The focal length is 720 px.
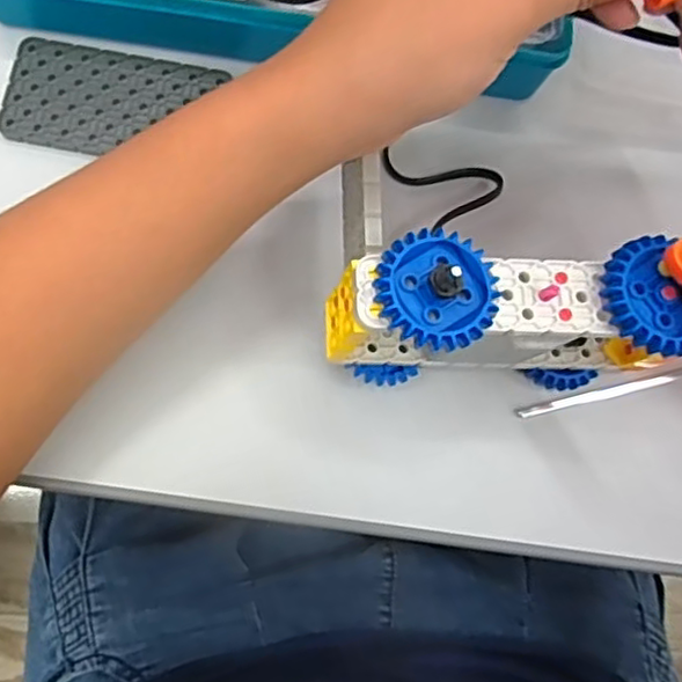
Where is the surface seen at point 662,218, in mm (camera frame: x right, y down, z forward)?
(144, -57, 347)

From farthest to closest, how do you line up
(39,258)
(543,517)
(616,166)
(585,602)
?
(585,602), (616,166), (543,517), (39,258)

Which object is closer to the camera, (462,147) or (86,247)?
(86,247)

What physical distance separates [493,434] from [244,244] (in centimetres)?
13.4

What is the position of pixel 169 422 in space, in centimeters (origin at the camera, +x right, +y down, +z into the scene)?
(-7.4, 3.4, 30.4)

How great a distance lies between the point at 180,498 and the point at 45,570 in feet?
0.766

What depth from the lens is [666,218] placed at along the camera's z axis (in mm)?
347

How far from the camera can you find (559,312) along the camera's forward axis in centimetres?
25.2

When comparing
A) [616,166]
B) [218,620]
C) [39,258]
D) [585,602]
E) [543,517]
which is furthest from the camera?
[585,602]

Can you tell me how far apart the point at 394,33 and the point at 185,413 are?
0.176m

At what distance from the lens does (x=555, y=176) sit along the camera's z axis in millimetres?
348

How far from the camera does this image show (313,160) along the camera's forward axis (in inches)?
8.90

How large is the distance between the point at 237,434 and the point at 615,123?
22.4 cm

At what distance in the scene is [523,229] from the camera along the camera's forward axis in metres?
0.344

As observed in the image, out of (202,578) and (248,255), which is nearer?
(248,255)

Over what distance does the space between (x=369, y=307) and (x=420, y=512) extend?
0.361 ft

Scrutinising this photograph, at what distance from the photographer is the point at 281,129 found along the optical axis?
21.4 centimetres

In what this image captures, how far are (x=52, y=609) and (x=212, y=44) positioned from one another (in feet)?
1.180

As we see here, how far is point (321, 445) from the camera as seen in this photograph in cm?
31.1

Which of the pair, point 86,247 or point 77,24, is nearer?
point 86,247

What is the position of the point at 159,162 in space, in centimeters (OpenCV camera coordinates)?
(-5.6, -5.5, 21.4)

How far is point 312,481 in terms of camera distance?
1.012 ft

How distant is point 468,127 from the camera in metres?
0.342
